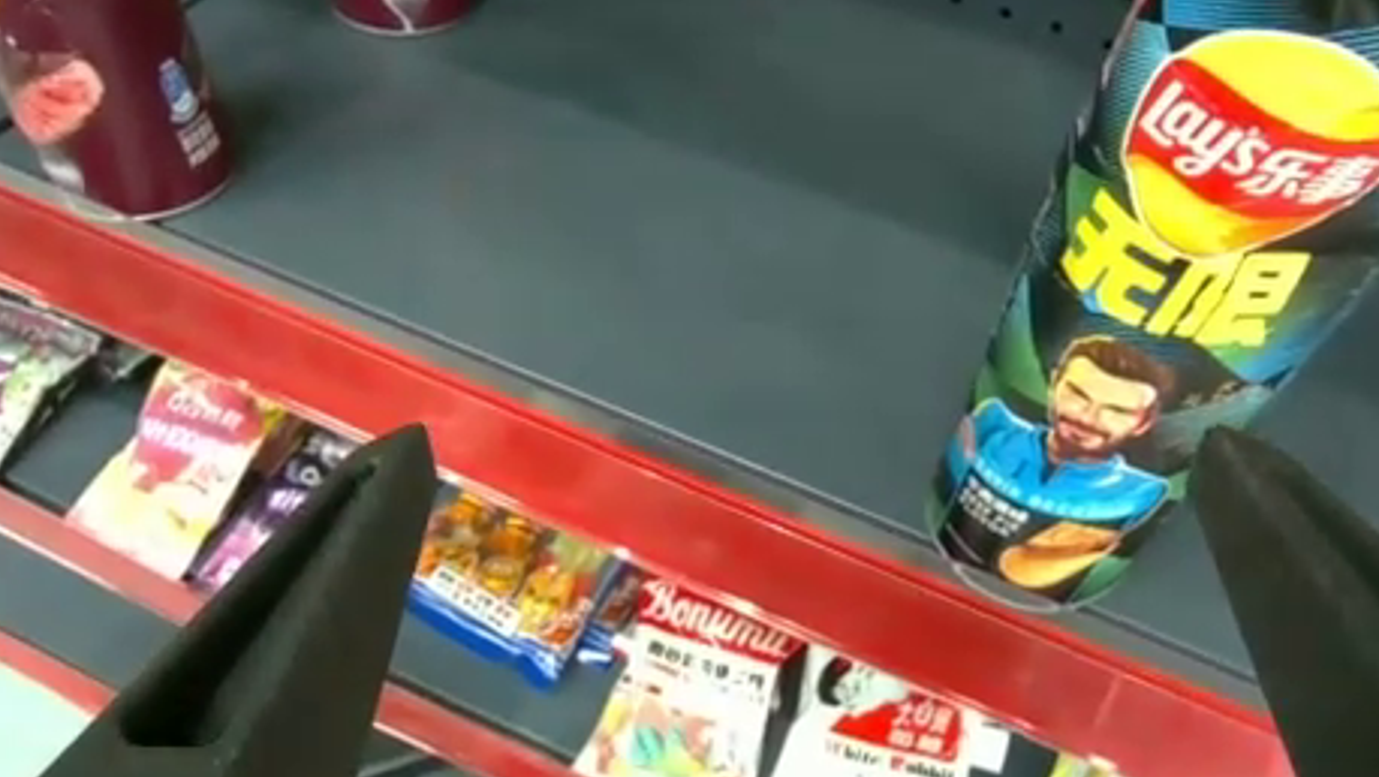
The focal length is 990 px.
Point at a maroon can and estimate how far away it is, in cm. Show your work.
Location: (67, 16)
Edges: (9, 107), (182, 3)
Span in the image = √((182 − 9)² + (107 − 3)²) = 202 px
Actual span ≈ 6.3 cm
Distance from the camera = focal length × actual span ÷ span in the image = 990 × 6.3 ÷ 202 = 30.9 cm
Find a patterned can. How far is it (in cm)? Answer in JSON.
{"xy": [1320, 76], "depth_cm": 15.2}
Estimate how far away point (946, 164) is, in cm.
41.5
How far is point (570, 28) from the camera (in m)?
0.454
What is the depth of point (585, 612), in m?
0.712
